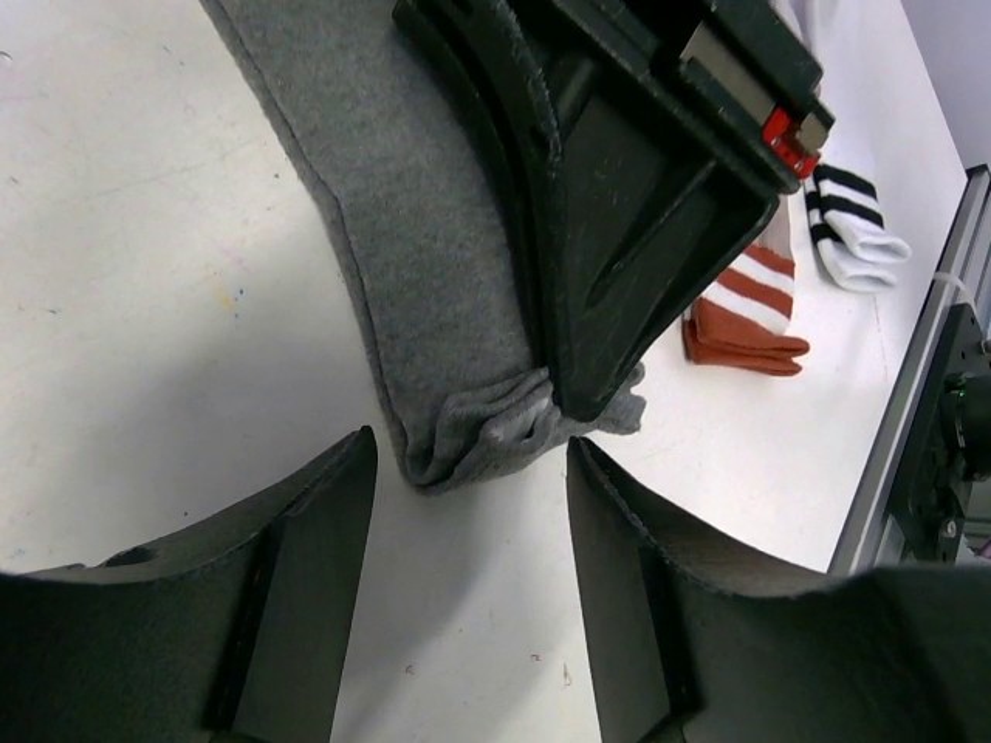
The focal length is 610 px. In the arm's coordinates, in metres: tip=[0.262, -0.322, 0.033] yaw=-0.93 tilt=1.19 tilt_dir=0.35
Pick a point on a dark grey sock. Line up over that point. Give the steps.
Dark grey sock: pixel (373, 138)
Spot straight below the gripper: (436, 451)
Gap right in the picture ≈ -0.023 m
Gap up in the picture ≈ 0.085 m
Picture right, in the arm's axes = (cos(yaw), sin(yaw)) = (cos(-0.93), sin(-0.93)) = (0.598, -0.802)
Picture up, in the arm's axes = (-sin(yaw), cos(yaw)) = (0.802, 0.598)
Move = gap right * picture right + gap up * picture up = -0.023 * (0.598, -0.802) + 0.085 * (0.802, 0.598) = (0.054, 0.069) m
New position = tip + move = (0.262, -0.322) + (0.054, 0.069) = (0.316, -0.253) m
Distance to move = sqrt(0.054^2 + 0.069^2) = 0.088 m
Lined up before moving (within 0.02 m)? 0.088 >= 0.02, so no
